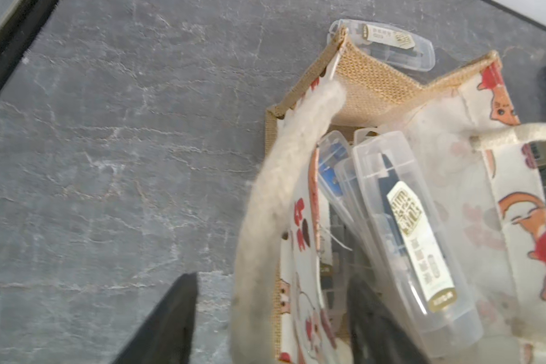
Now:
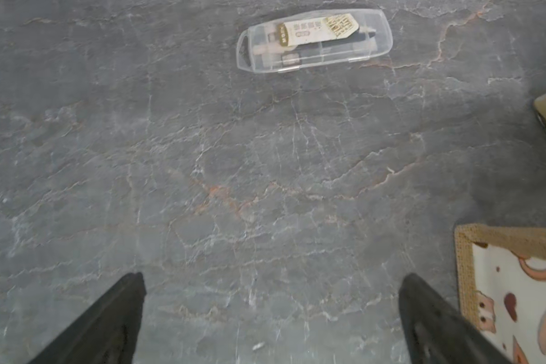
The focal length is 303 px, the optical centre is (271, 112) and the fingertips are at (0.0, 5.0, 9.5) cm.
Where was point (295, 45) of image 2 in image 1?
[371, 41]
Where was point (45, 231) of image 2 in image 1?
[167, 106]
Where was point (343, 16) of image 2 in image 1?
[406, 35]
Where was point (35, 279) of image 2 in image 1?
[152, 136]
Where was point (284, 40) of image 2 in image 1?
[365, 35]
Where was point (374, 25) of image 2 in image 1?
[423, 49]
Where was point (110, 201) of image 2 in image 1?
[219, 101]
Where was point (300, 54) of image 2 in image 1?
[371, 50]
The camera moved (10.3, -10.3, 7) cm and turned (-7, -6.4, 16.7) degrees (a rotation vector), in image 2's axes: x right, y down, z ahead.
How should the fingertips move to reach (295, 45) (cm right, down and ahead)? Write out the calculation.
Match in image 1: (371, 41)
Lens distortion: small
Without the rotation = (371, 41) rotated by (7, 6.4, -16.7) degrees = (382, -36)
Parallax in x = 382 - 295 = 87 px
Pixels from centre = 382 - 271 = 111 px
Depth = (focal length * move right - pixels from centre * move ahead) / parallax = (303 * 10.3 - 111 * 7) / 87 = (3120.9 - 777) / 87 = 2343.9 / 87 = 26.9 cm
Right of the camera ~ 2.1 cm
Down from the camera ~ -5.6 cm
From the fingertips = (right, down, depth) - fingertips = (2.1, -5.6, 26.9) - (0.0, 5.0, 9.5) = (2.1, -10.6, 17.4) cm
Is that point where the fingertips would close? no
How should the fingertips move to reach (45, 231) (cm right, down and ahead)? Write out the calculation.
Match in image 1: (167, 106)
Lens distortion: small
Without the rotation = (167, 106) rotated by (7, 6.4, -16.7) degrees = (200, 95)
Parallax in x = 200 - 45 = 155 px
Pixels from centre = 200 - 271 = -71 px
Depth = (focal length * move right - pixels from centre * move ahead) / parallax = (303 * 10.3 - (-71) * 7) / 155 = (3120.9 - (-497)) / 155 = 3617.9 / 155 = 23.3 cm
Right of the camera ~ -17.4 cm
Down from the camera ~ 8.6 cm
From the fingertips = (right, down, depth) - fingertips = (-17.4, 8.6, 23.3) - (0.0, 5.0, 9.5) = (-17.4, 3.6, 13.8) cm
Is that point where the fingertips would close? no
